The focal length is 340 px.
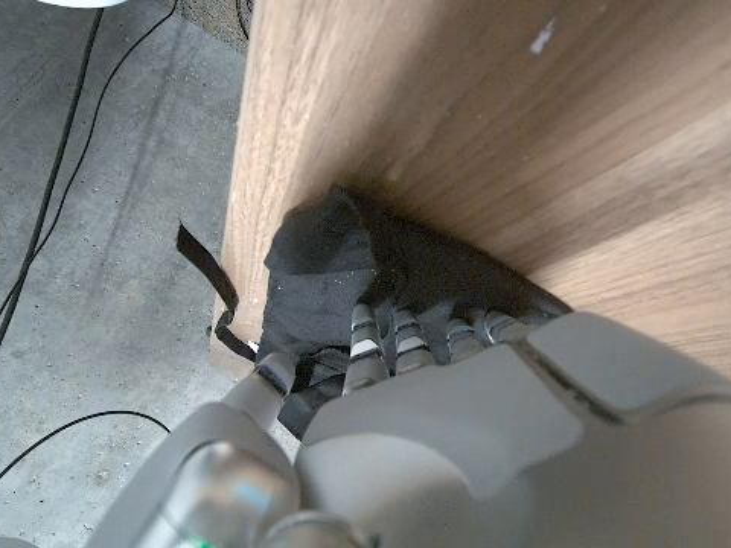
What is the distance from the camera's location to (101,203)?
0.82 m

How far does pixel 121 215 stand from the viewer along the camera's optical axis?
2.742 feet

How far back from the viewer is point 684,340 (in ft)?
0.55

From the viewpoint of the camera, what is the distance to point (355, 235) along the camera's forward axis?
0.13m

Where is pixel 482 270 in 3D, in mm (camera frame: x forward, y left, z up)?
(136, -47, 1)

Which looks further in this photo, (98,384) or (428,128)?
(98,384)

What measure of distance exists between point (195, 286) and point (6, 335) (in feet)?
1.18

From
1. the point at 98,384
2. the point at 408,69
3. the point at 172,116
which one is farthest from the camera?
the point at 172,116

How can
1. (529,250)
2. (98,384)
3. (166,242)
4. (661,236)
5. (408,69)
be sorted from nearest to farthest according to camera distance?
(408,69), (661,236), (529,250), (98,384), (166,242)

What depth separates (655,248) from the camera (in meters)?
0.12

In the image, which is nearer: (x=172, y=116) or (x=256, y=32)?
(x=256, y=32)

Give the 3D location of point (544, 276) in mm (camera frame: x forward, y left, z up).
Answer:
(148, -78, -1)

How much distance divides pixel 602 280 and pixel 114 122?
111.5 centimetres

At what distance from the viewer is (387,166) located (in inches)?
4.88

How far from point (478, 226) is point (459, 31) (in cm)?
7.0

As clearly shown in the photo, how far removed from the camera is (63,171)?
2.654 feet

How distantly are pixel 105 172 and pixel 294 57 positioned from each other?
3.244ft

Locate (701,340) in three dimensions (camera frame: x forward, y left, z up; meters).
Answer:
(0.165, -0.163, -0.030)

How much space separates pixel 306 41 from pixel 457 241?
0.08m

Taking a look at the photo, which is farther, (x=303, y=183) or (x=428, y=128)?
(x=303, y=183)

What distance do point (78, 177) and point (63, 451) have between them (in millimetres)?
567

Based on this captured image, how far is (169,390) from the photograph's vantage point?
78.2cm

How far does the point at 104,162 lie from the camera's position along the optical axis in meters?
0.85
